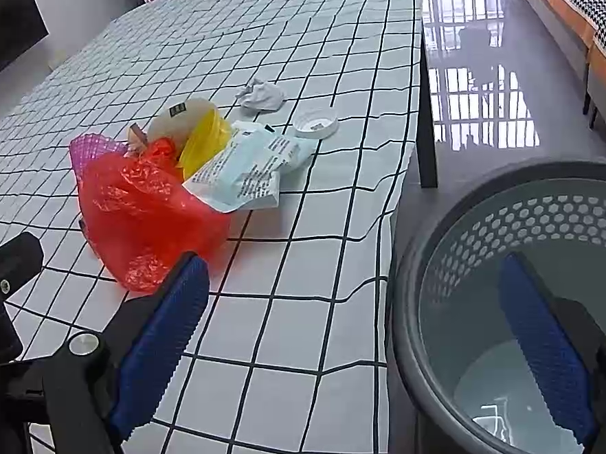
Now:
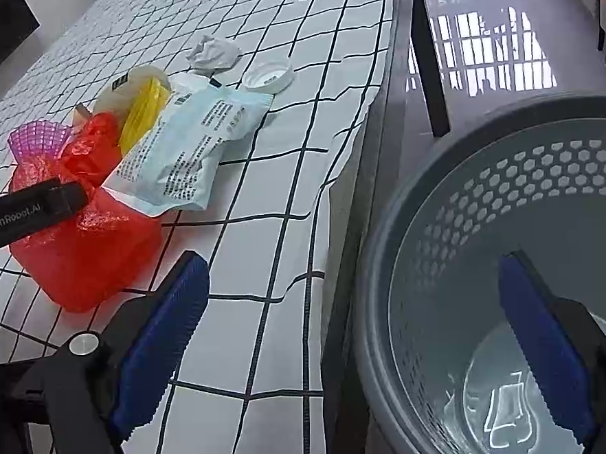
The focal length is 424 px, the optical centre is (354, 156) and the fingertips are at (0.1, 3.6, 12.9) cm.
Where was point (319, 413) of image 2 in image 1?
[384, 380]
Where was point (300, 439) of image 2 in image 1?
[371, 398]
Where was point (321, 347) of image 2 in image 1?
[384, 332]
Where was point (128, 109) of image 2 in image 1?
[187, 135]
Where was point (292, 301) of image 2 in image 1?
[361, 297]
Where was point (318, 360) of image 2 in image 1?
[383, 340]
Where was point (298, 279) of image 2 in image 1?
[368, 282]
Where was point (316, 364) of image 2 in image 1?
[382, 343]
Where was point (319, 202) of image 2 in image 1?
[380, 228]
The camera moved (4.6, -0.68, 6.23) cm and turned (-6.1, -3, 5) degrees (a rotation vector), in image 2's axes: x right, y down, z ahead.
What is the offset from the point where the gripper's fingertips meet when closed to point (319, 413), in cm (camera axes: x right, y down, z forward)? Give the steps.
Match in image 1: (384, 380)
Lens distortion: too large to triangulate
Depth: about 13.3 cm
Right of the camera: about -1.3 cm
Down from the camera: about 9.4 cm
Offset = (right, down, depth) - fingertips = (-1.3, 9.4, 13.3) - (0.1, 3.6, 12.9) = (-1.4, 5.8, 0.4) cm
Is that point where the fingertips would close? no
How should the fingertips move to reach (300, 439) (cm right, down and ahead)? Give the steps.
Match in image 1: (371, 398)
Lens distortion: too large to triangulate
Depth: about 12.8 cm
Right of the camera: about -2.0 cm
Down from the camera: about 10.3 cm
Offset = (right, down, depth) - fingertips = (-2.0, 10.3, 12.8) - (0.1, 3.6, 12.9) = (-2.1, 6.7, -0.1) cm
Is that point where the fingertips would close? no
